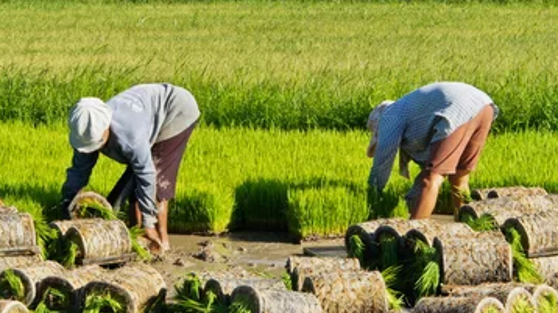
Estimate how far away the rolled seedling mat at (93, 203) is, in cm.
819.5
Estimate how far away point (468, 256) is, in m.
6.64
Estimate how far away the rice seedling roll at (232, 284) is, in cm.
603.9
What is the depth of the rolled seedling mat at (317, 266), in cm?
630.5
